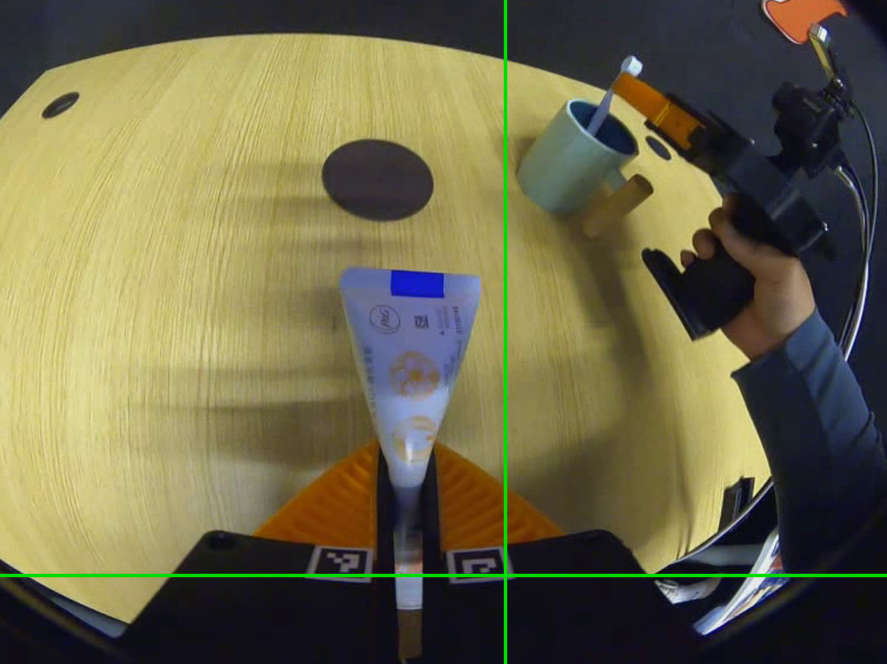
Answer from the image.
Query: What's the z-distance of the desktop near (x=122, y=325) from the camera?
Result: 22 cm
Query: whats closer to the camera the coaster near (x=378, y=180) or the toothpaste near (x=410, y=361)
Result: The toothpaste
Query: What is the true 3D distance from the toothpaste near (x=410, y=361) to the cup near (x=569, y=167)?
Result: 27 cm
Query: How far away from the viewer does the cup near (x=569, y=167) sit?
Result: 30 cm
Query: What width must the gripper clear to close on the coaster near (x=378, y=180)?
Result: 10 cm
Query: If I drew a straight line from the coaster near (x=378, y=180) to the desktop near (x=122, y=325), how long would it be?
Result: 25 cm
